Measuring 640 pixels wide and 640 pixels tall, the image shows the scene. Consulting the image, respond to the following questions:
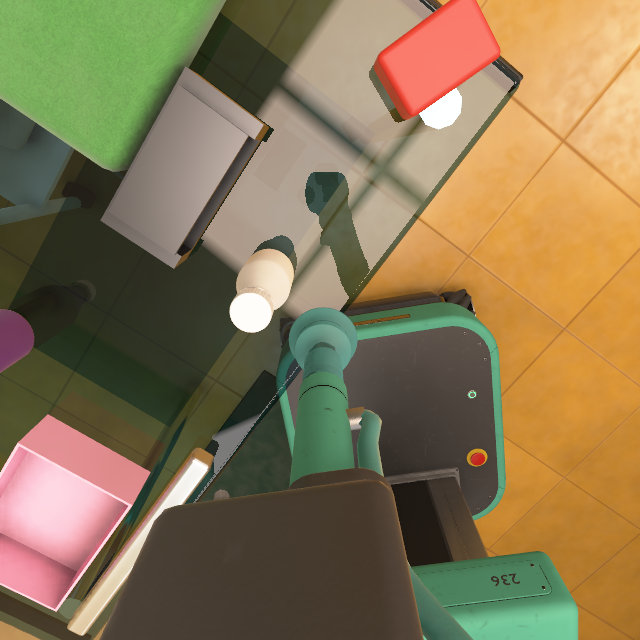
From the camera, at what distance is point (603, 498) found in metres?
1.473

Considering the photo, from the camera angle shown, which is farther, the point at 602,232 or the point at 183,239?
the point at 602,232

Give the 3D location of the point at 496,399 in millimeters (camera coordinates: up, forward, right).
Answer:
(-177, 1078, 394)

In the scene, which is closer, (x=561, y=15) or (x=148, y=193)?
(x=148, y=193)

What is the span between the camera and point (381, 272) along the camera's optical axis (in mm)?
1251

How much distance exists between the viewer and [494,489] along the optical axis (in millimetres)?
1152

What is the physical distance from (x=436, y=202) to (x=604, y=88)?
444mm

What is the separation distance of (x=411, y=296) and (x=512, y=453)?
0.604 meters

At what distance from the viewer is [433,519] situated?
1001 mm

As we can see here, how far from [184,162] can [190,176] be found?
0.013 metres

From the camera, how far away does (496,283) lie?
1.257 meters

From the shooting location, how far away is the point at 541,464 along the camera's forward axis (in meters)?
1.436

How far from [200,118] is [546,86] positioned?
993mm

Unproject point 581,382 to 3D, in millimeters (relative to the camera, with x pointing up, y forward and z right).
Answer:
(-174, 1347, 730)

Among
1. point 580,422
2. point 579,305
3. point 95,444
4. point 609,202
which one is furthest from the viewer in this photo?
point 580,422

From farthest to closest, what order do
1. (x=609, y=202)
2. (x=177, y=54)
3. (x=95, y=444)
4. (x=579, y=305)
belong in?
(x=579, y=305)
(x=609, y=202)
(x=95, y=444)
(x=177, y=54)

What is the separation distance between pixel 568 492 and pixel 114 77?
62.45 inches

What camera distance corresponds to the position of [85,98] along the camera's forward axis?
0.418 metres

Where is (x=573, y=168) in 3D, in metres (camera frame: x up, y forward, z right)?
(0.365, 1.162, 0.610)

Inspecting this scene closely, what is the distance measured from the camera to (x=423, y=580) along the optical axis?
51.6cm

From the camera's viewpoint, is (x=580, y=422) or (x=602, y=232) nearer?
(x=602, y=232)

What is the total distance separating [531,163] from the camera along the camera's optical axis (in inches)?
45.64

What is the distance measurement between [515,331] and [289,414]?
65.7 cm
